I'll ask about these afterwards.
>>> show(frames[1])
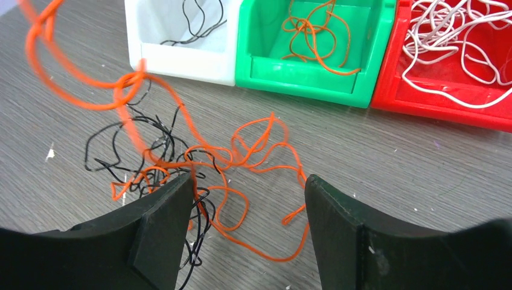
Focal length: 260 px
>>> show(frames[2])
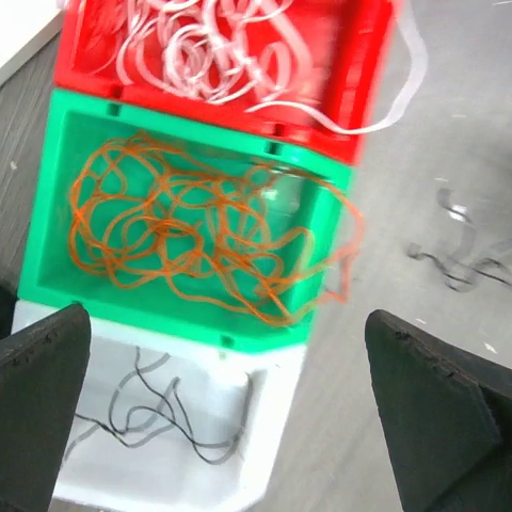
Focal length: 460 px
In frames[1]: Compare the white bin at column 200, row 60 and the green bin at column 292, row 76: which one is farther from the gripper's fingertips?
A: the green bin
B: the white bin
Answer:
B
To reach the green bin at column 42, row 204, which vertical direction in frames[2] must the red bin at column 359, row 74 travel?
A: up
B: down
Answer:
B
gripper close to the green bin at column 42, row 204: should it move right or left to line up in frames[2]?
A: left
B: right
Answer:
A
